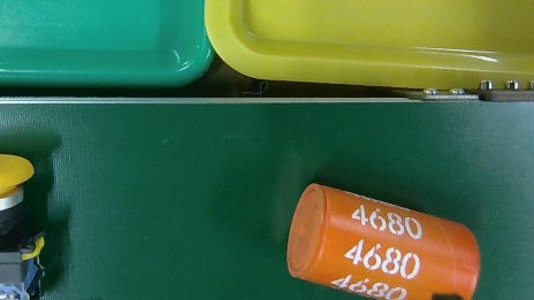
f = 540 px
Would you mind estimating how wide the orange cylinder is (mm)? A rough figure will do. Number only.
44
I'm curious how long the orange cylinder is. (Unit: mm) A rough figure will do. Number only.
88
